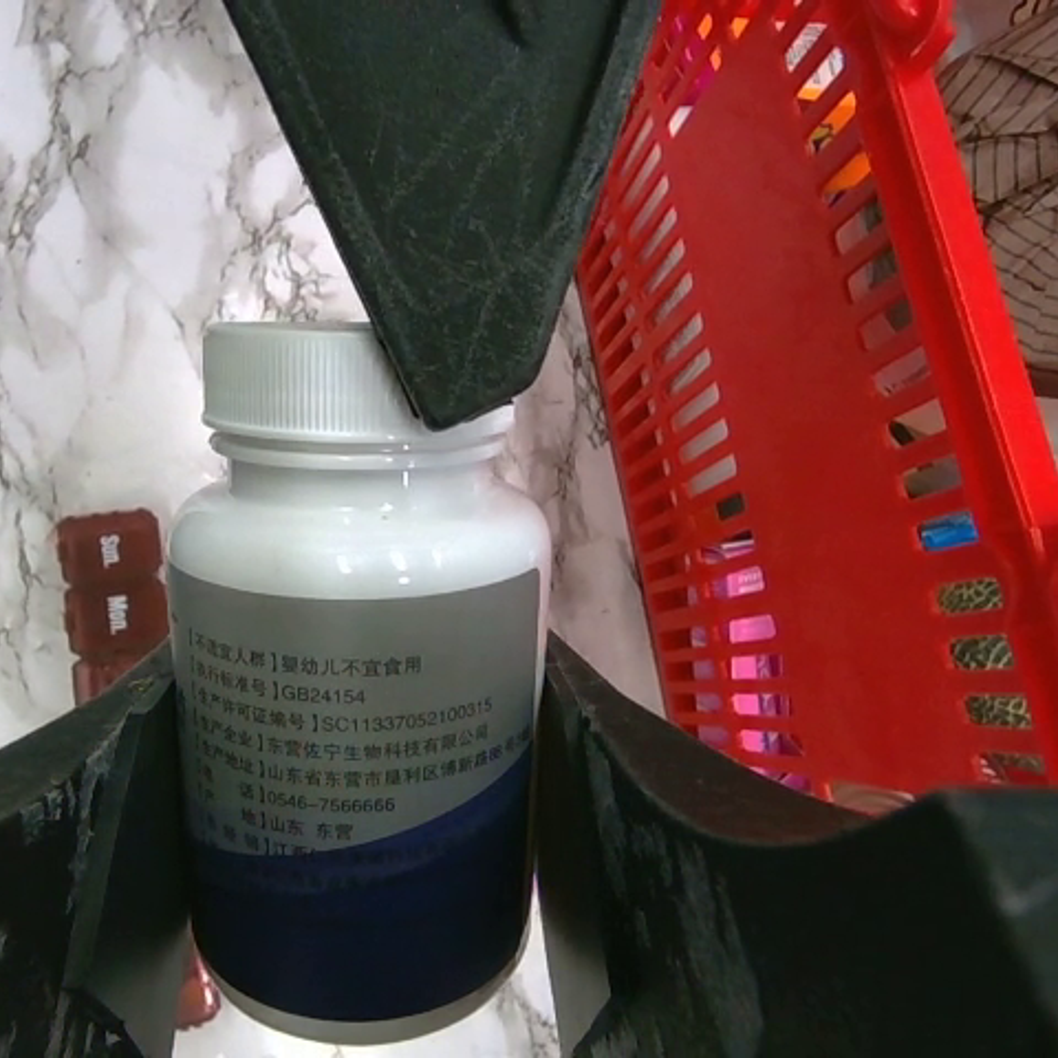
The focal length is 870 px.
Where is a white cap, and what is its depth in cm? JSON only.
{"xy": [300, 384], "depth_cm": 9.2}
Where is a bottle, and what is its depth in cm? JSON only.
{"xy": [360, 583], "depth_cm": 9.1}
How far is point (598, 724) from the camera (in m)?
0.098
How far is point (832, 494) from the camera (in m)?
0.277
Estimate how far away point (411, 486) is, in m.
0.096
